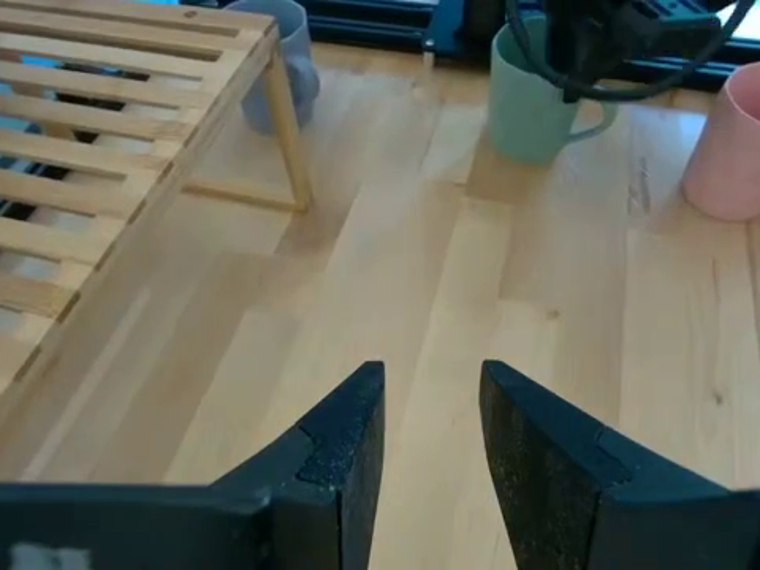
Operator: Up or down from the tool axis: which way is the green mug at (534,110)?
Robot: Up.
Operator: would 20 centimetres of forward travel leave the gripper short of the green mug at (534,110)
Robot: Yes.
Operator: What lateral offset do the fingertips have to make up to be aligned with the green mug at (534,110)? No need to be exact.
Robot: 5 inches right.
